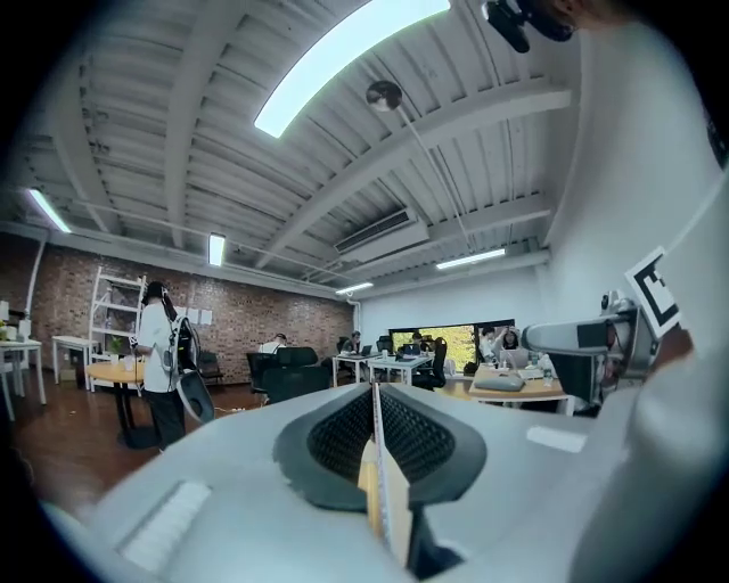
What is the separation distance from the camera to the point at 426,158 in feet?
4.71

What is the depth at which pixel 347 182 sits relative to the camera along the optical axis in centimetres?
147.5

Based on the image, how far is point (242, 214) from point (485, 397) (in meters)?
3.42

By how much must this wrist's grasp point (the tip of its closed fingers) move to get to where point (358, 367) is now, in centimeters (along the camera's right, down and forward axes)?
(-22.9, 123.5, 293.3)

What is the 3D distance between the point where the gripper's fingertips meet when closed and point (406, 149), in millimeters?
1615

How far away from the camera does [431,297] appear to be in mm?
4290

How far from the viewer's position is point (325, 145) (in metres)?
1.27

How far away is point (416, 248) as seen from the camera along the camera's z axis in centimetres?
276.4

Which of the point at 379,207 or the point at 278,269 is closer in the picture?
the point at 379,207

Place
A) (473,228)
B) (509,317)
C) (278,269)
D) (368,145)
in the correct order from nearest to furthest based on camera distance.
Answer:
(368,145), (473,228), (509,317), (278,269)

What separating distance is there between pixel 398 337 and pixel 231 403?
162.31 inches

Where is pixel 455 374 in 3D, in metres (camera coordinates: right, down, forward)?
(2.021, 1.835, 3.692)

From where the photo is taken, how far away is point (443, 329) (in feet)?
13.38

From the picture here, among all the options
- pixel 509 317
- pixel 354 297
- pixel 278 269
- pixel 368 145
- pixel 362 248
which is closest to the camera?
pixel 368 145

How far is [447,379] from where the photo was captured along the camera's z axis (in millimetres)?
3535

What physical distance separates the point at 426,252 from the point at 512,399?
3.16 metres

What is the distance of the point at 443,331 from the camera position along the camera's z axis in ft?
13.38

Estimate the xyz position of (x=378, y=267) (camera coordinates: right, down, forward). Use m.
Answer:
(0.215, -0.768, 4.313)

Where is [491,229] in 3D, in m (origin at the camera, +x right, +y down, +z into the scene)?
(2.155, -1.212, 2.592)

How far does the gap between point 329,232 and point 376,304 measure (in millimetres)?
3029

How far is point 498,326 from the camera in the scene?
3.24 metres

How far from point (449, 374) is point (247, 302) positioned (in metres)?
4.95

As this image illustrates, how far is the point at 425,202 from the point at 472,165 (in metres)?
0.75

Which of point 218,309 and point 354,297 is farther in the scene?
point 354,297

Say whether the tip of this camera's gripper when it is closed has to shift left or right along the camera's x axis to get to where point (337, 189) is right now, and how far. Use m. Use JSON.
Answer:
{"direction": "left", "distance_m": 0.336}

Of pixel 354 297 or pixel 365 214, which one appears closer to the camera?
pixel 365 214

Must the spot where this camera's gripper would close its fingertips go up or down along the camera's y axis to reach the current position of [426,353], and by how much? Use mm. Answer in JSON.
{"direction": "down", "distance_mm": 984}
